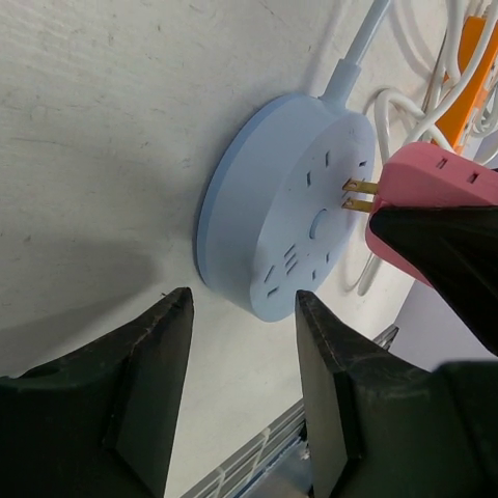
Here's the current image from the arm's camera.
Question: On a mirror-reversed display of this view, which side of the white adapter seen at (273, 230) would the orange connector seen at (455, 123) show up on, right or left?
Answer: left

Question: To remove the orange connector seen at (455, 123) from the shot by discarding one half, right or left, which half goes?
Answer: right

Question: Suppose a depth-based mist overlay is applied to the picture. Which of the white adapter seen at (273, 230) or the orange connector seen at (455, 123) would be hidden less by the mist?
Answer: the white adapter

